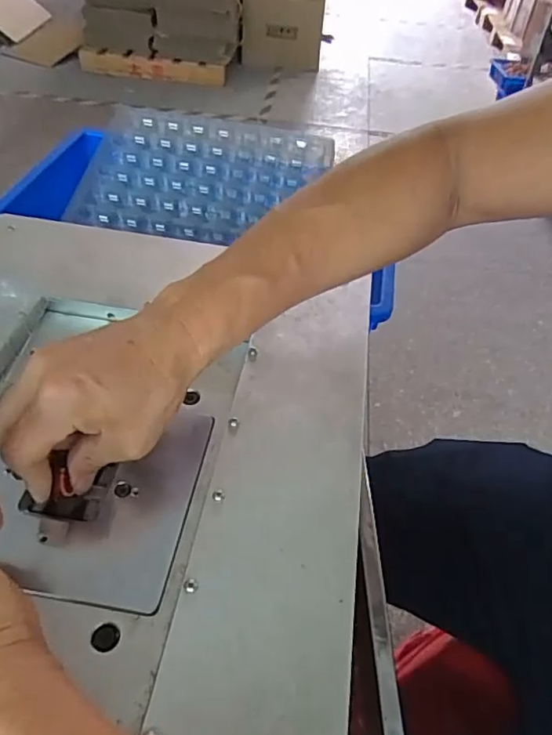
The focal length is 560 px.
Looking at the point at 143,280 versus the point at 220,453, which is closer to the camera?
the point at 220,453

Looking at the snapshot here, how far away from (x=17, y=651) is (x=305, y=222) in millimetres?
268

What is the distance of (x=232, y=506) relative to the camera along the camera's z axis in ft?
1.061

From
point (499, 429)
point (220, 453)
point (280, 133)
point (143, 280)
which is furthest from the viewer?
point (499, 429)

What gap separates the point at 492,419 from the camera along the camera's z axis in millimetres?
1352

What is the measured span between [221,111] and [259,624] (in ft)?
8.645

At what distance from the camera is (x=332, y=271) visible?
358 mm

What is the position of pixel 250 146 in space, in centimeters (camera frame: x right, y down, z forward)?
(-3.2, -27.7, 69.9)

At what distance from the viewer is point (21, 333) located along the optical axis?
1.319 feet

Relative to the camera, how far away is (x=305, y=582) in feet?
0.971

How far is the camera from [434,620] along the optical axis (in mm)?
513

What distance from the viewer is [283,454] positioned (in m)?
0.351

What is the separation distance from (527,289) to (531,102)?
1.452 meters

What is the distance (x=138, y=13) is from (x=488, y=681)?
9.142 feet

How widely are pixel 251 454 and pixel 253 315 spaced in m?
0.087

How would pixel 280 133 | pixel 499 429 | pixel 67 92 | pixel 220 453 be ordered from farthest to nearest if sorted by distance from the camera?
1. pixel 67 92
2. pixel 499 429
3. pixel 280 133
4. pixel 220 453

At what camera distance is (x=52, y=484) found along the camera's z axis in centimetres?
32.3

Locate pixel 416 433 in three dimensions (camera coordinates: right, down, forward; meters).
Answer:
(0.338, 0.159, 1.336)

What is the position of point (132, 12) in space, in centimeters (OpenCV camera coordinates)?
(-62.5, -155.3, 243.3)

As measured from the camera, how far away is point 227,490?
330mm

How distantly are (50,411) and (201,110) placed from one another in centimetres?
255.0

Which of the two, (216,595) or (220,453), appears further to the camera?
(220,453)
